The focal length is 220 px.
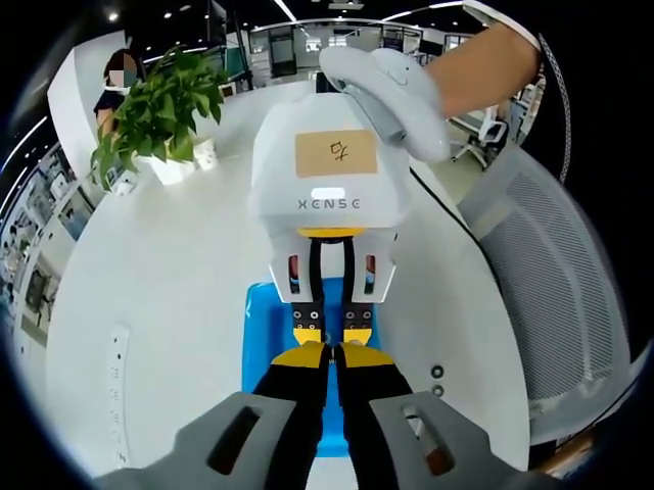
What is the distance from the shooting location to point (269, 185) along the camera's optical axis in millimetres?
68

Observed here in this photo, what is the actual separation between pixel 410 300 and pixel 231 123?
86.8cm

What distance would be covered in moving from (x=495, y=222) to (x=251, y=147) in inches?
23.16

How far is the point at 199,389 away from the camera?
17.7 cm

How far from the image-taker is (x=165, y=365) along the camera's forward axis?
7.39 inches

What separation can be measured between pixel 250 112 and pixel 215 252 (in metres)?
0.754

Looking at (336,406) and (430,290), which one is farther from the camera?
(430,290)

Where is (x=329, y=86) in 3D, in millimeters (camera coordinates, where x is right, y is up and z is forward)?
(-1, 78, 85)

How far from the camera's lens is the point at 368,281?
0.470ft

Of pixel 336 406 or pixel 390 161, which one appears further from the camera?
pixel 336 406

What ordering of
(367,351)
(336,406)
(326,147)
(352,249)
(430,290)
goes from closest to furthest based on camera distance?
(326,147), (367,351), (352,249), (336,406), (430,290)

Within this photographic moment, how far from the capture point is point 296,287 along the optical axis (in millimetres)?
150

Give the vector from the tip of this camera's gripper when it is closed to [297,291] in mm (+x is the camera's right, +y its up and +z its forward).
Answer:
(-27, 27, 34)

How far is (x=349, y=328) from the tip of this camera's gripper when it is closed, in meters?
0.035

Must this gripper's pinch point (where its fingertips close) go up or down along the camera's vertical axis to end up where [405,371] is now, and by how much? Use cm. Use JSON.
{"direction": "down", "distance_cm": 7.4}

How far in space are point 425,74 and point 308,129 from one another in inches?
1.89

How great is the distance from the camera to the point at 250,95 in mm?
1047

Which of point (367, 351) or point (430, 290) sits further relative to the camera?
point (430, 290)

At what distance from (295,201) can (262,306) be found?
18.1 cm

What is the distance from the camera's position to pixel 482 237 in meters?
0.320

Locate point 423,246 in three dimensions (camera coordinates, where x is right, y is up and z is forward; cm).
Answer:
(13.2, -0.1, 29.0)

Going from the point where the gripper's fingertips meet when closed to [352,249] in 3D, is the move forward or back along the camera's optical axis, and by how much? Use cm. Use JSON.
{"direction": "forward", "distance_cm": 2.6}

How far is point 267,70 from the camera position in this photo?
12.824 ft

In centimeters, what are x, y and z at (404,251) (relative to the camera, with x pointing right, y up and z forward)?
(10.0, -0.8, 28.7)

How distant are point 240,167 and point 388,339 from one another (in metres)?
0.457

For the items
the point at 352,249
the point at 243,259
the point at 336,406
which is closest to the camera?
the point at 352,249

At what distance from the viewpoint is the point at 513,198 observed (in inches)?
10.10
